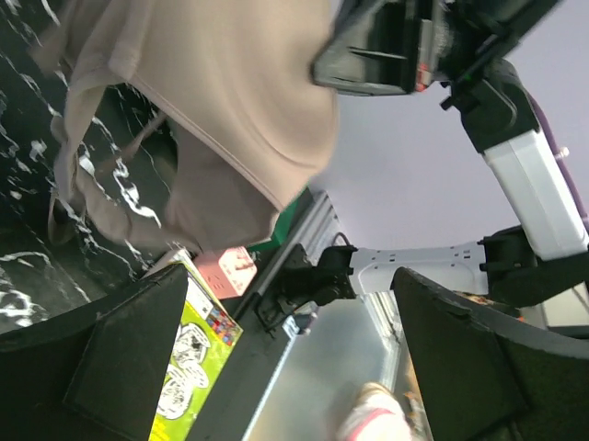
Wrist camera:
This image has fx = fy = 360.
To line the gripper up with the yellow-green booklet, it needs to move 10.6 cm left.
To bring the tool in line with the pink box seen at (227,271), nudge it left.
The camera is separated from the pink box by 46.7 cm.
